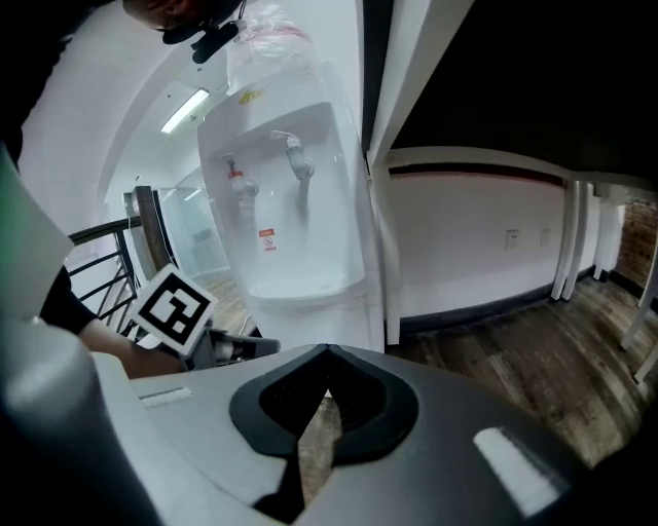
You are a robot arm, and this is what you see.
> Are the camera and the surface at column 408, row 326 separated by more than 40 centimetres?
yep
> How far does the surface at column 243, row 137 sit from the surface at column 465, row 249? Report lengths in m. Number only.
0.724
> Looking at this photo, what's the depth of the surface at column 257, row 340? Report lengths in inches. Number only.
6.7
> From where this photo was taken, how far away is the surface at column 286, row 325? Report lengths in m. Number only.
0.326
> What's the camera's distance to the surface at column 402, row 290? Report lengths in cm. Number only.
56.3
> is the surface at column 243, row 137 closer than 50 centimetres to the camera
yep
